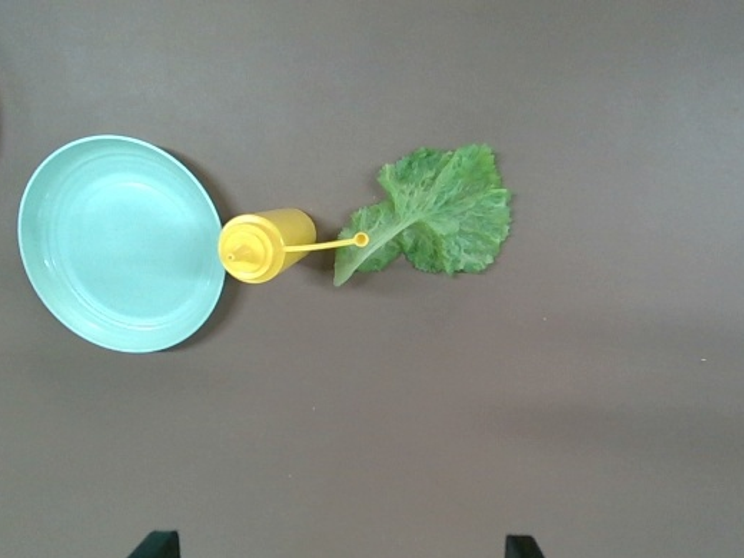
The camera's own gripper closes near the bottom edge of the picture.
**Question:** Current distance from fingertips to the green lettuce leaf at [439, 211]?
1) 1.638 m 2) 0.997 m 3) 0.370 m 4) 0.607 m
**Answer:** 3

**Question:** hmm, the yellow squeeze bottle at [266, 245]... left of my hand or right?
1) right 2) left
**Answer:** 2

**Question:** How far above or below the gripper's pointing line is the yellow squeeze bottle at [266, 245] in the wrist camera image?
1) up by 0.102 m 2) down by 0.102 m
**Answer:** 1

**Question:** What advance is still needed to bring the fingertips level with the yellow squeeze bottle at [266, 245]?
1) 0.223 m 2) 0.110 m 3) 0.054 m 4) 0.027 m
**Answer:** 1

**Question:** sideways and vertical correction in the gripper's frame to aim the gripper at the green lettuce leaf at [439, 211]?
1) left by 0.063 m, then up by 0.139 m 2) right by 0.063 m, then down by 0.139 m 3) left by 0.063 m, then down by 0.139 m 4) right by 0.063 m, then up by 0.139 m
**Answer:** 4

